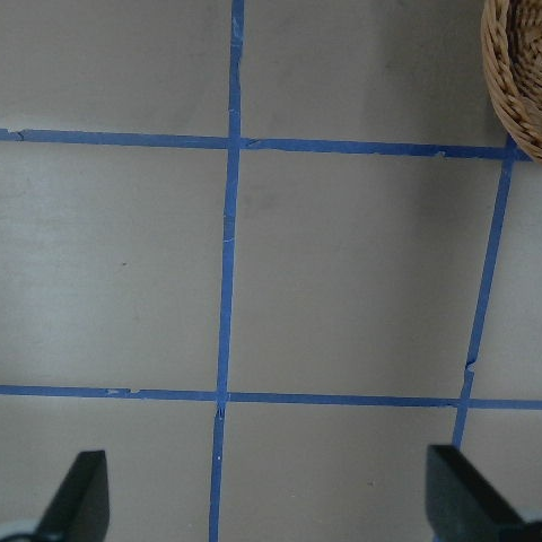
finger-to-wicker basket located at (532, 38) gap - 41.5 centimetres.
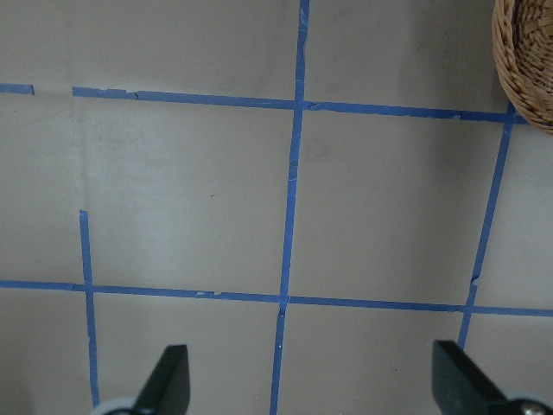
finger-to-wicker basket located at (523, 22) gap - 42.1 centimetres.
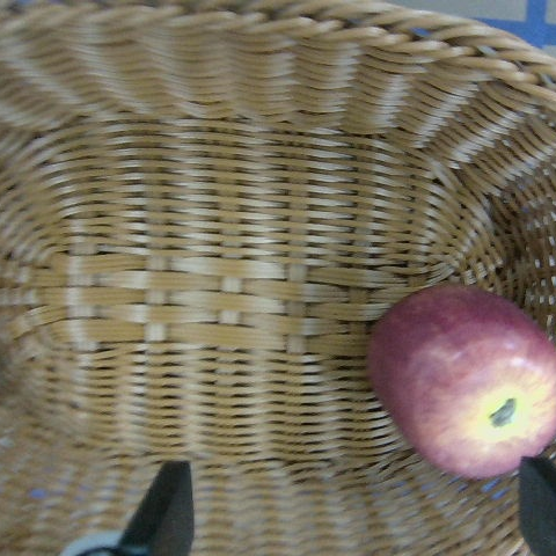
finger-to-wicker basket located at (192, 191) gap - 14.5 centimetres.
